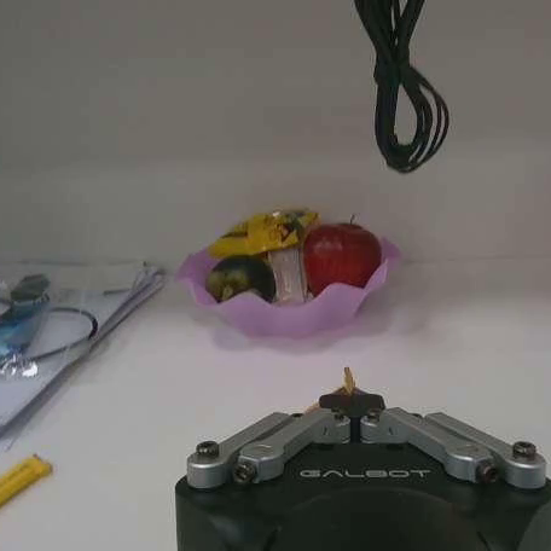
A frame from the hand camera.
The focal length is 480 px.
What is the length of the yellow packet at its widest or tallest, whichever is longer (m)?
0.104
